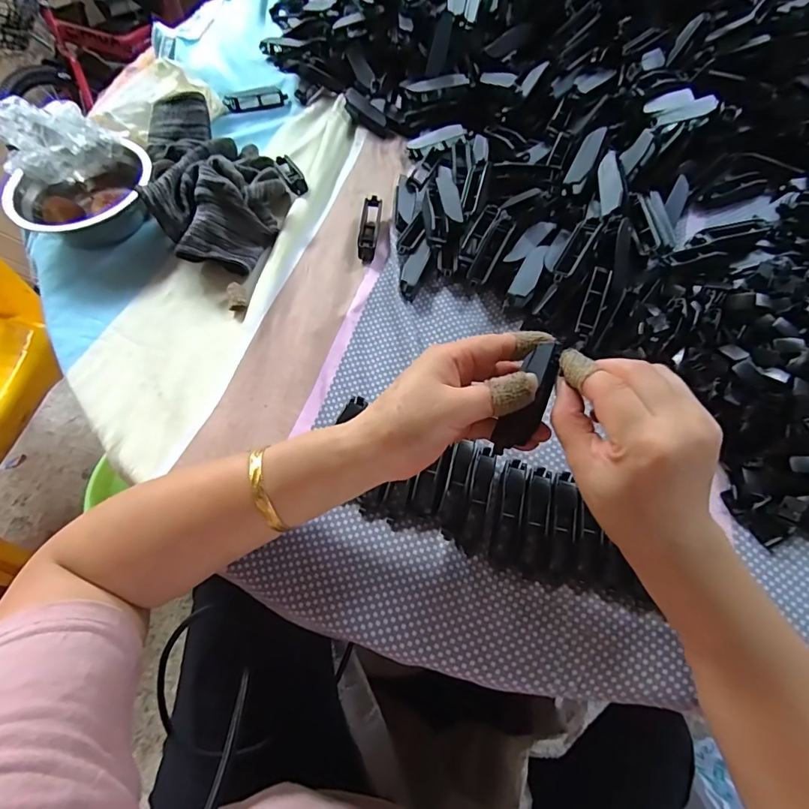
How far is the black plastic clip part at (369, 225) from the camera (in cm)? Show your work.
Endpoints: (375, 195), (363, 263)
Actual size ≈ 6.8 cm
Size in the image = √((375 − 363)² + (263 − 195)²) = 69 px
Focal length ≈ 470 px
Distance from the camera = focal length × actual size ÷ size in the image = 470 × 6.8 ÷ 69 = 46.3 cm
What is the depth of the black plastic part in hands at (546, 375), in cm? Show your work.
Endpoints: (550, 342), (500, 455)
Actual size ≈ 7.4 cm
Size in the image = √((550 − 500)² + (455 − 342)²) = 124 px
Distance from the camera = focal length × actual size ÷ size in the image = 470 × 7.4 ÷ 124 = 28.0 cm
